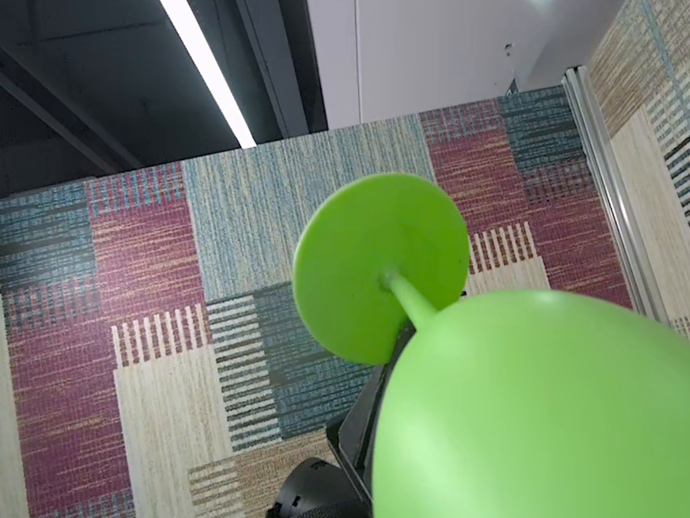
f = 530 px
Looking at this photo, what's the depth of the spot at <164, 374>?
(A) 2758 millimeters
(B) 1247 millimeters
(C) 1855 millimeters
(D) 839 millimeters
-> (D)
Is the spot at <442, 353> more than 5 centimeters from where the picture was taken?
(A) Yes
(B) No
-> (A)
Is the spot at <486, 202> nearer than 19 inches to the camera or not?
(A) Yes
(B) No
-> (B)
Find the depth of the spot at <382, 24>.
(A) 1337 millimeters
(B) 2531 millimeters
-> (B)
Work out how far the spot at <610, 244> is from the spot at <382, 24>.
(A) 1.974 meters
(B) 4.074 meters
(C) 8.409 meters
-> (A)
